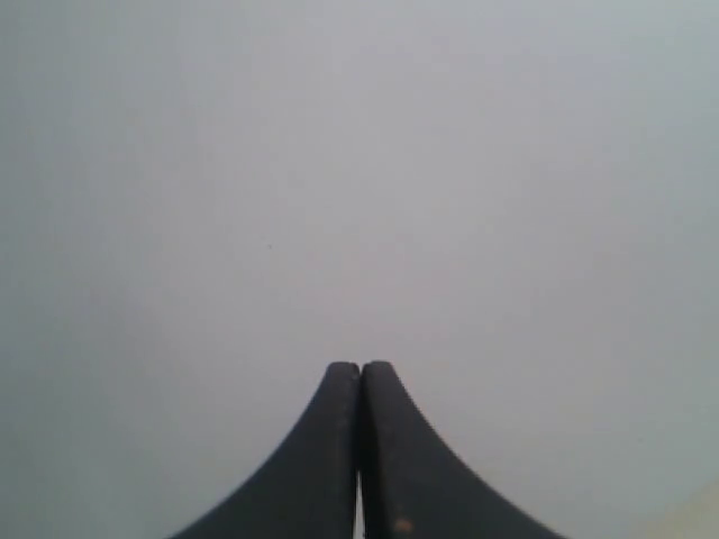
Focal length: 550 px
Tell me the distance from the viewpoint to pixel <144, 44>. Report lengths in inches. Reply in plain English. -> From the viewpoint of this photo, pixel <144, 44> is 23.3 inches away.
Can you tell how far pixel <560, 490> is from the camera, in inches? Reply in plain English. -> The range from the camera to pixel <560, 490> is 24.7 inches.
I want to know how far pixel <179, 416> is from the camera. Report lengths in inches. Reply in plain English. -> Pixel <179, 416> is at a depth of 25.2 inches.
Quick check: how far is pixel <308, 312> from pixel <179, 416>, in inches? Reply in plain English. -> A string stretched from pixel <308, 312> to pixel <179, 416> would measure 7.6 inches.
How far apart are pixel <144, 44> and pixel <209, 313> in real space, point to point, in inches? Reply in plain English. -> distance from pixel <144, 44> to pixel <209, 313> is roughly 11.7 inches
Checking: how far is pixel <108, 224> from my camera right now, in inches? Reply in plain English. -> By my estimate, pixel <108, 224> is 24.4 inches from the camera.
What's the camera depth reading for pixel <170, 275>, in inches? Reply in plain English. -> By my estimate, pixel <170, 275> is 24.6 inches from the camera.
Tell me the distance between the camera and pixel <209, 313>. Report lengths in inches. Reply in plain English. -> The distance between the lens and pixel <209, 313> is 24.7 inches.
